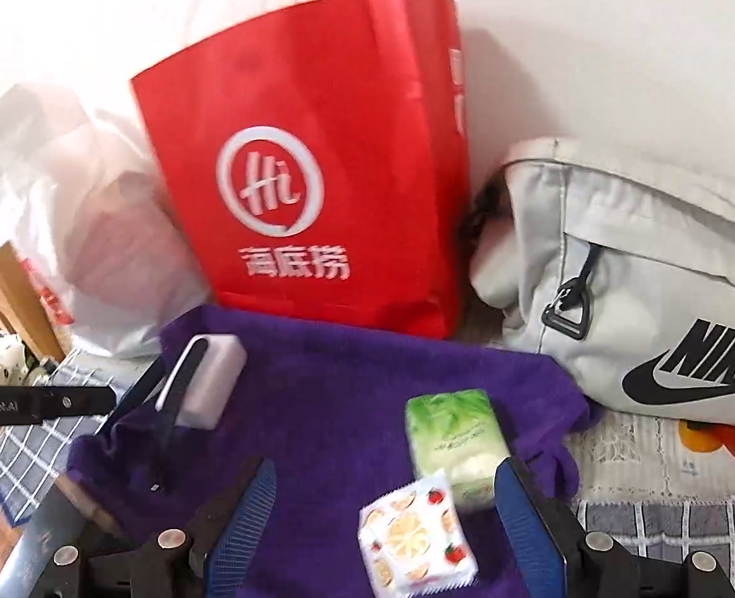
Question: At what distance from the camera does the spot at <298, 481> appear?
1. 11.6 centimetres
2. 23.5 centimetres
Answer: 2. 23.5 centimetres

Question: Given the spot at <265, 262> and the spot at <224, 50>, return the one farther from the camera.
1. the spot at <265, 262>
2. the spot at <224, 50>
Answer: 1. the spot at <265, 262>

Question: From the camera, how far is the spot at <79, 471>?
1. 22.2 centimetres
2. 10.1 centimetres
3. 6.8 centimetres
4. 15.0 centimetres
Answer: 1. 22.2 centimetres

Question: Please verify whether the lens is less than 7 centimetres from the spot at <719, 354>.
1. No
2. Yes
Answer: 1. No

Question: The spot at <79, 471> to the spot at <298, 239>, how far?
1. 62.8 centimetres
2. 25.2 centimetres
3. 39.8 centimetres
Answer: 2. 25.2 centimetres

